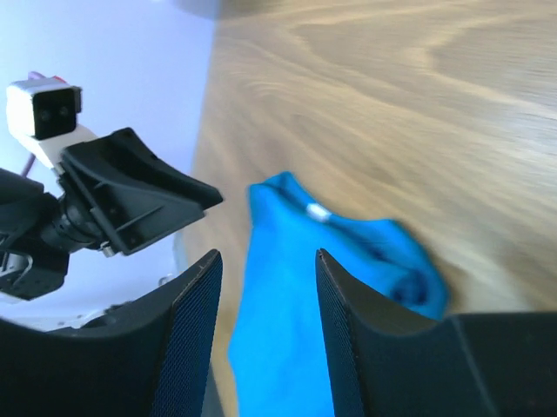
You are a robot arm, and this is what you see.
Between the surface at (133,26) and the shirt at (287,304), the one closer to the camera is the shirt at (287,304).
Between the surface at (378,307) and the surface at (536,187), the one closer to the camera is the surface at (378,307).
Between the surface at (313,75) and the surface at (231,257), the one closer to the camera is the surface at (313,75).
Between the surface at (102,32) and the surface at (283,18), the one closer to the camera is the surface at (283,18).
